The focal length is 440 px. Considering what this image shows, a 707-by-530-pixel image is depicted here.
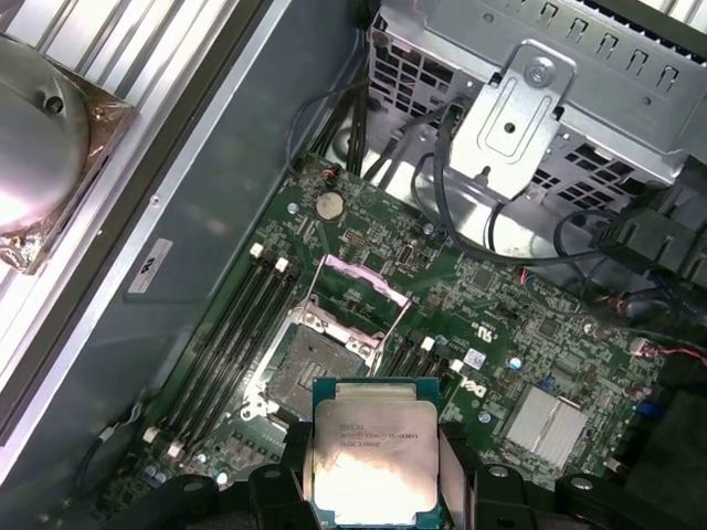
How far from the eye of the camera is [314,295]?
0.319 metres

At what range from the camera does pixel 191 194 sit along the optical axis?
19.7cm

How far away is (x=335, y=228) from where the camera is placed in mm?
323

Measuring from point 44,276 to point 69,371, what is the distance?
225mm

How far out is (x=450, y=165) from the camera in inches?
9.52

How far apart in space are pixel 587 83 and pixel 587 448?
24.3cm

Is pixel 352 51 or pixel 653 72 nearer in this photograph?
pixel 653 72

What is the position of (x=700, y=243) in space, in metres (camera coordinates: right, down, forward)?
(0.195, -0.015, 0.242)

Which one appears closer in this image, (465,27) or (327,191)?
(465,27)

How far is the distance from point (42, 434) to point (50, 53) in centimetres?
32.2

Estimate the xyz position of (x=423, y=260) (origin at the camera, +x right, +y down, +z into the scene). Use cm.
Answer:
(5.2, -0.7, 31.7)

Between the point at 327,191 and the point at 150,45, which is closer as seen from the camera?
the point at 327,191

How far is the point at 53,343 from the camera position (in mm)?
171

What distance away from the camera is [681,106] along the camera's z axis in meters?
0.241

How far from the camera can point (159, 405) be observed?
31.3 centimetres

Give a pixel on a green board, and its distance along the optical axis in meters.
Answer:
(486, 320), 0.316 meters

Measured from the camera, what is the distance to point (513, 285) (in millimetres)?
317

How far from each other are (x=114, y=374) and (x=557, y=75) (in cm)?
29.8
